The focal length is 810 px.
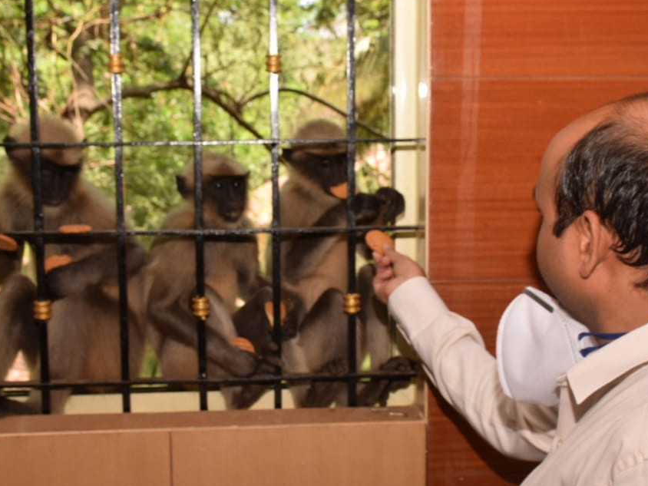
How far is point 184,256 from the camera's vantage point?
375 cm

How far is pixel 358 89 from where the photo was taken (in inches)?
146

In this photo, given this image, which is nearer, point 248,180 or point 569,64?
point 569,64

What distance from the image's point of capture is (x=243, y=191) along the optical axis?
12.0 ft

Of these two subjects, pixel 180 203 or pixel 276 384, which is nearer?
pixel 276 384

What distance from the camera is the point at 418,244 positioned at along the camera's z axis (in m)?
2.65

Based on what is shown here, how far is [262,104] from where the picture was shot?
4846 mm

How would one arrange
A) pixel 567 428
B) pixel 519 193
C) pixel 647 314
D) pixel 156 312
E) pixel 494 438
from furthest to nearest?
pixel 156 312
pixel 519 193
pixel 494 438
pixel 567 428
pixel 647 314

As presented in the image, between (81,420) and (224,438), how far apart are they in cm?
46

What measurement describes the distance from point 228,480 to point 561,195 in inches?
59.3

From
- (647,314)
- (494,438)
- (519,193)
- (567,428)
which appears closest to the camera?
(647,314)

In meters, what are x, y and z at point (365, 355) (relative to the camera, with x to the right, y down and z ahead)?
(0.18, 0.49, 3.51)

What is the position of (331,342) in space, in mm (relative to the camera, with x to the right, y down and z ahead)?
(30, 420, 3371)

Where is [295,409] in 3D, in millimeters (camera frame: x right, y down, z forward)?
(-89, 530, 2543)

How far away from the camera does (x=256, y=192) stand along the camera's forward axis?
16.5 ft

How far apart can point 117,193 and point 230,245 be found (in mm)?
1478

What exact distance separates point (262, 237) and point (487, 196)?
1896 millimetres

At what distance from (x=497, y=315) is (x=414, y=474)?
1.78ft

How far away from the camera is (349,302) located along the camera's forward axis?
100 inches

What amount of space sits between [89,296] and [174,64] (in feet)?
5.89

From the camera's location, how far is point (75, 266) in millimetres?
3473

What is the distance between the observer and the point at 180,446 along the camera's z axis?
2.37m

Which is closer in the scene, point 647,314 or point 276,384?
point 647,314
